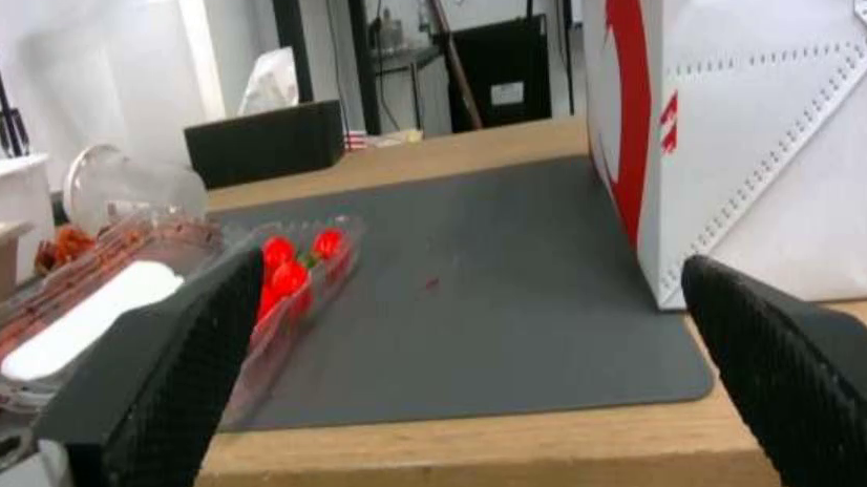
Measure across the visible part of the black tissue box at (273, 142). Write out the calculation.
Actual size: about 24.2 cm
Edges: (191, 158), (343, 130)
Apparent size = sqrt((343 - 191)^2 + (158 - 130)^2) = 155 px
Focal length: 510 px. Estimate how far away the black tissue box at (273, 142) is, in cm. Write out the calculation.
Depth = focal length * actual size / apparent size = 510 * 24.2 / 155 = 79.6 cm
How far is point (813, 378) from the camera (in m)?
0.08
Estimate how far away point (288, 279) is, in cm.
33.2
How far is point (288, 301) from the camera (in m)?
0.29
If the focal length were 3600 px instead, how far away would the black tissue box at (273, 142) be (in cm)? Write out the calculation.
Depth = focal length * actual size / apparent size = 3600 * 24.2 / 155 = 562.1 cm
